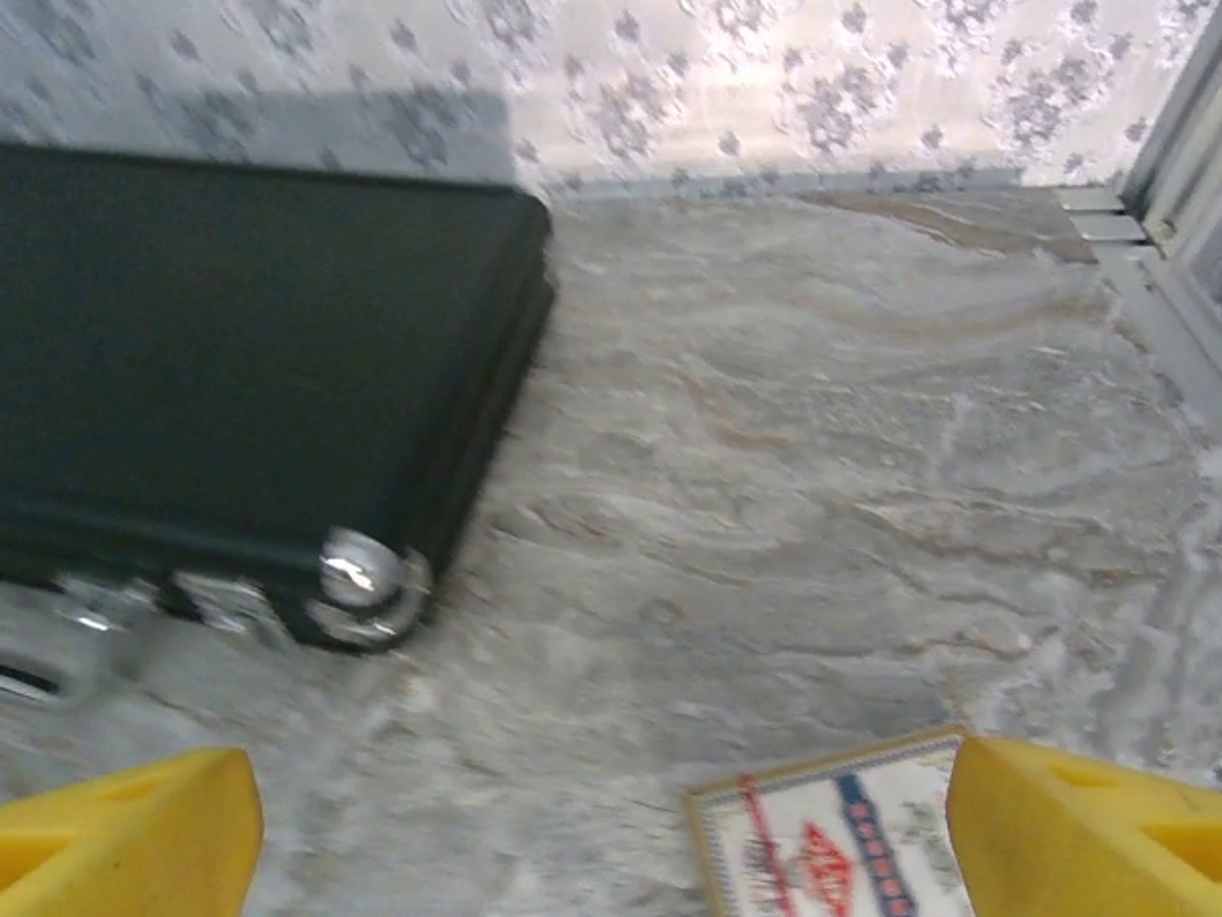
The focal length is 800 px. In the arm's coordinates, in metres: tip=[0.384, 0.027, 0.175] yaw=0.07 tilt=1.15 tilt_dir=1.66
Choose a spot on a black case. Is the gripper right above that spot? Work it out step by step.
Black case: pixel (230, 381)
Going straight down, the gripper lands: below the picture
Error right in the picture ≈ -0.130 m
Error up in the picture ≈ 0.172 m
Picture right, in the arm's axes = (cos(yaw), sin(yaw)) = (cos(0.07), sin(0.07)) = (0.998, 0.070)
Picture up, in the arm's axes = (-sin(yaw), cos(yaw)) = (-0.070, 0.998)
Move = error right × picture right + error up × picture up = -0.130 × (0.998, 0.070) + 0.172 × (-0.070, 0.998) = (-0.142, 0.163) m
Target = tip + move = (0.384, 0.027) + (-0.142, 0.163) = (0.242, 0.190) m
Distance to move = √((-0.142)² + 0.163²) = 0.216 m
Lined up (within 0.02 m)? 0.216 ≥ 0.02, so no
